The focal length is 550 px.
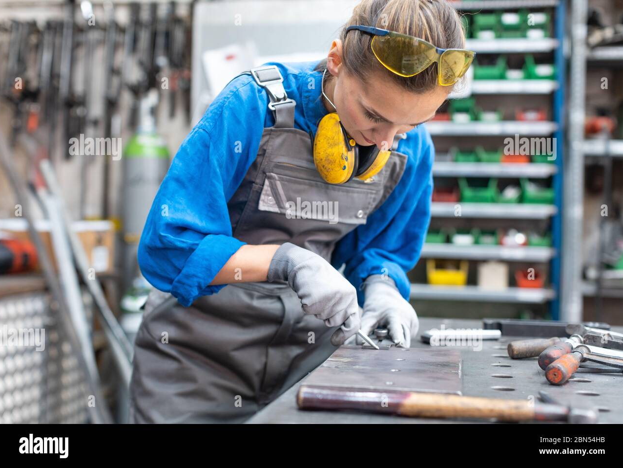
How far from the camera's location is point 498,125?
3.43 metres

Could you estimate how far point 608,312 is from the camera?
381cm

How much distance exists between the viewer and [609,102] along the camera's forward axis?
3.80 metres

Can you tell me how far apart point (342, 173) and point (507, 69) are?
3.06 meters

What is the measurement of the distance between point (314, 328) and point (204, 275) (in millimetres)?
425

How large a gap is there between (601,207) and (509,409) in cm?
354

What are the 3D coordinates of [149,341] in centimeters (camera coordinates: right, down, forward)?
(-37, 24, 126)

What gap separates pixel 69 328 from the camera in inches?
93.4

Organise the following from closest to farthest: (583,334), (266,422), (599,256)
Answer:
(266,422), (583,334), (599,256)

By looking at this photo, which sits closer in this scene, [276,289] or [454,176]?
[276,289]

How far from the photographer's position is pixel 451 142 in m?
4.00

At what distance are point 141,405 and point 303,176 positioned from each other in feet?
2.03

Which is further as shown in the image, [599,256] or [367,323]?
[599,256]

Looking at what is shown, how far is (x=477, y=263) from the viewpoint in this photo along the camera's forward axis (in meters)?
3.85

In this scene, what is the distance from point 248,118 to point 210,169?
14cm

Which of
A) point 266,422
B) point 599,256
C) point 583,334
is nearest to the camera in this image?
point 266,422

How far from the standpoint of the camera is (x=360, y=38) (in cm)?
100

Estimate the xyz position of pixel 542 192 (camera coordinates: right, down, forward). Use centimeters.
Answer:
(142, -26, 340)

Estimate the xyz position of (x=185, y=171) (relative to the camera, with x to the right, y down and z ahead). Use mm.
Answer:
(-235, -116, 1031)

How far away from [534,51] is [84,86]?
9.80 ft

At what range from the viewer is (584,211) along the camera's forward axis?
151 inches

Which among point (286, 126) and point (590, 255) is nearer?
point (286, 126)

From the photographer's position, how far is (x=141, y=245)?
108 cm
